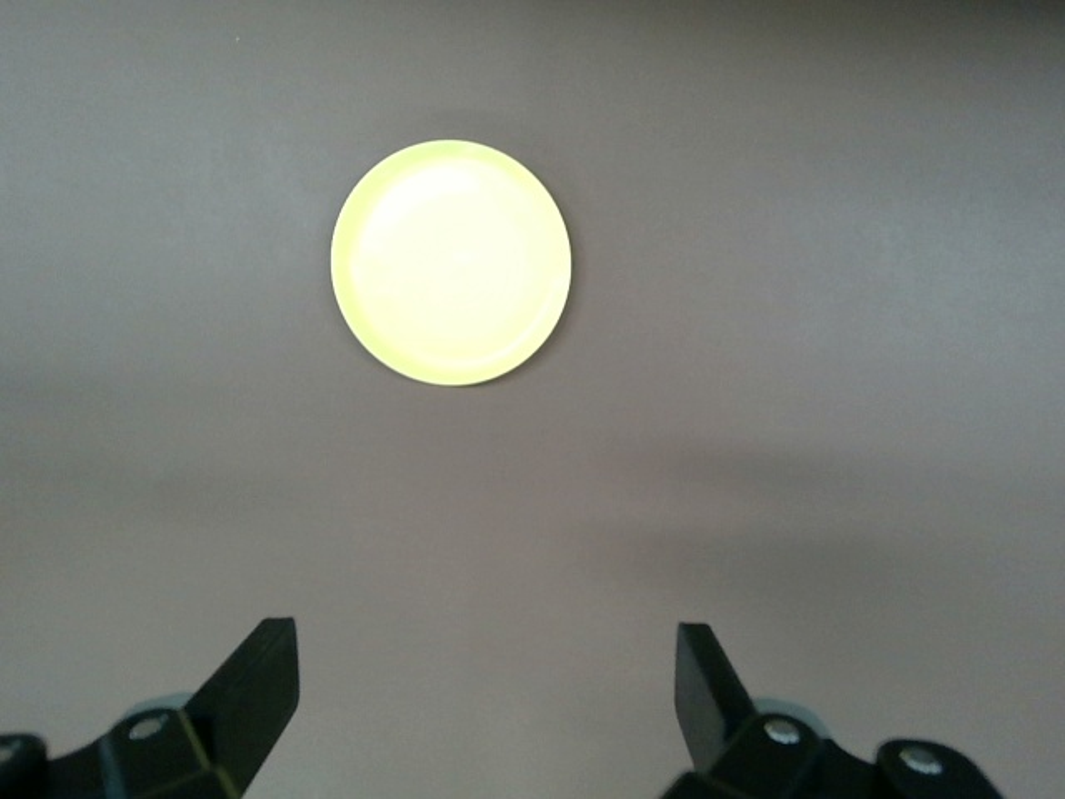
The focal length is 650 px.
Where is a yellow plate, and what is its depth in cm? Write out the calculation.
Location: (450, 237)
Endpoints: (450, 140), (450, 383)
Span in the image = 383 - 140 = 243 px
Actual span ≈ 18.7 cm
Distance = focal length * actual span / span in the image = 650 * 18.7 / 243 = 50.0 cm
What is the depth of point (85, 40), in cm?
49.2
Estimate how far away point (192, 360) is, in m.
0.527
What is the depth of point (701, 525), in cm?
54.2
